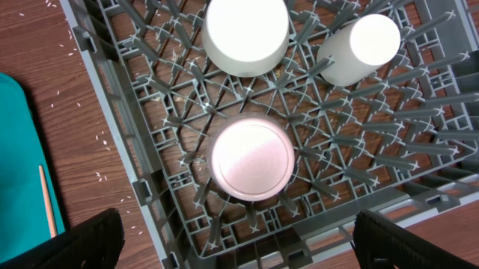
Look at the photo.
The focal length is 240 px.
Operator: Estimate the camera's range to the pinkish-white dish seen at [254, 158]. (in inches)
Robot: About 11.1 in.
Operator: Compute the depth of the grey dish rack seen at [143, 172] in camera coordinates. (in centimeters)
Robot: About 29.9 cm.
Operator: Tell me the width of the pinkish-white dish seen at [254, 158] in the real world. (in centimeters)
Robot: About 10.3 cm.
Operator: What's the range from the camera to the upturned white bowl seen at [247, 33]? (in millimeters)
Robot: About 281 mm.
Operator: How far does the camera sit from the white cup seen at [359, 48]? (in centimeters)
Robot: About 26.1 cm.
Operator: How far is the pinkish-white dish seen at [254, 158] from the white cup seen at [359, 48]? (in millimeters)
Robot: About 168 mm.
